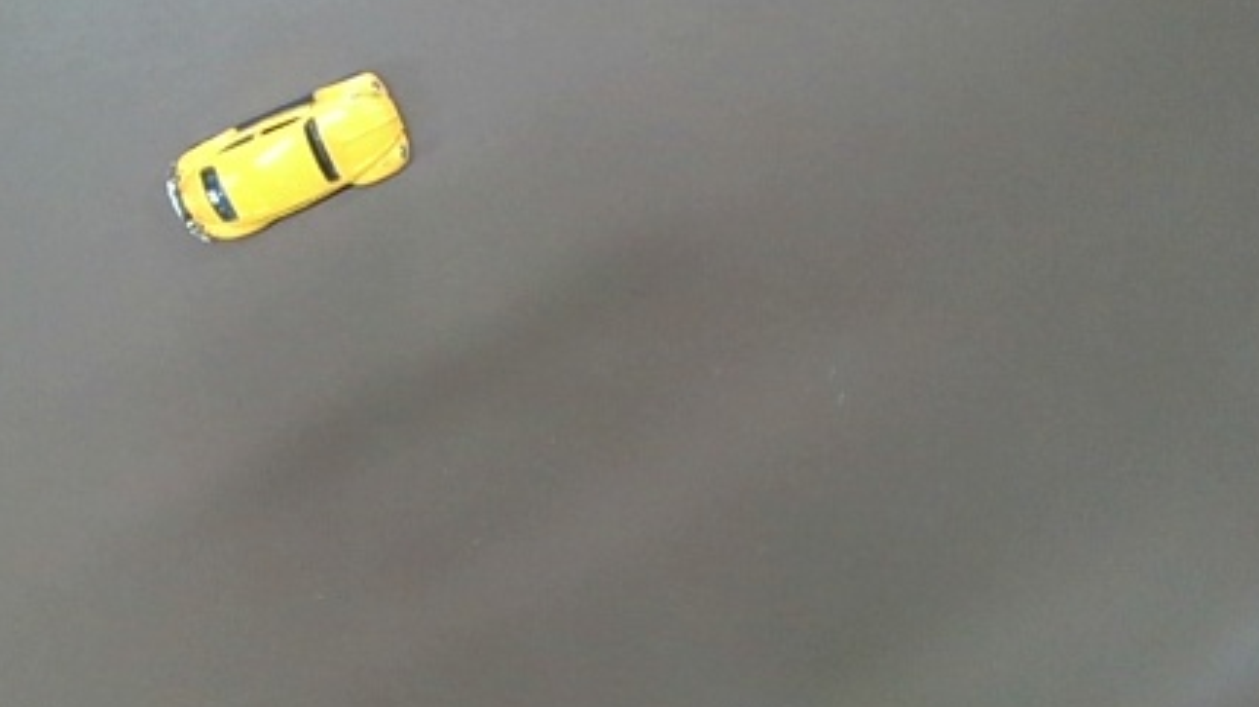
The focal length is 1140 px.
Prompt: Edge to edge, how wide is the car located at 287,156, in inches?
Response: I'd put it at 1.8in.

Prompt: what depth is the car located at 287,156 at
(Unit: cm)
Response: 49.3cm or so.

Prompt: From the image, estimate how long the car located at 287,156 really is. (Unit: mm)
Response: Approximately 110mm.

